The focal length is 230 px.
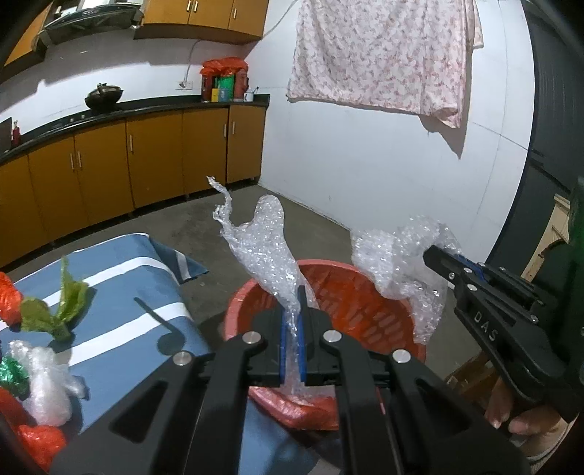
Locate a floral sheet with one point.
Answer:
(383, 55)

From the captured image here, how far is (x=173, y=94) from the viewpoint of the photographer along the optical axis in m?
1.485

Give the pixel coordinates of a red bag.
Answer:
(7, 296)

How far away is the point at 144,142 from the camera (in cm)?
114.3

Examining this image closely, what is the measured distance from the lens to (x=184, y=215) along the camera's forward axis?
4.785ft

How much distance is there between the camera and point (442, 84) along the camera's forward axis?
0.715 meters

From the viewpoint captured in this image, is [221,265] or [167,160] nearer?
[221,265]

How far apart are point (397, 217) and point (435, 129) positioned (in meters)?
0.572

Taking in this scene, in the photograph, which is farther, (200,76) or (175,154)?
(200,76)

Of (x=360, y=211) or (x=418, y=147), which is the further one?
(x=360, y=211)

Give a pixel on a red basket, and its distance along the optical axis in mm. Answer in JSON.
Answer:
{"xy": [380, 311], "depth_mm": 355}

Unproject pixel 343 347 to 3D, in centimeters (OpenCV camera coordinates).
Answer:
(1.9, 3.9, 7.2)

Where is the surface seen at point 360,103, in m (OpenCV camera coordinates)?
(0.418, -0.816, 1.132)

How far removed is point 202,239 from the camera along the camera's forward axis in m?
1.244

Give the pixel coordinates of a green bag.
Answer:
[62, 303]

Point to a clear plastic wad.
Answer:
[47, 384]

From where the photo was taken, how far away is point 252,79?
1.683m

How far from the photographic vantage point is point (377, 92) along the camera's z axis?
102.3cm

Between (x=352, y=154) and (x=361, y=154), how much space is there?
0.065 m

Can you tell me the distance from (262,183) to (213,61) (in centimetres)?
131.0

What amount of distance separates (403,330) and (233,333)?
249 mm

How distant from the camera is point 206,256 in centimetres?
112.9
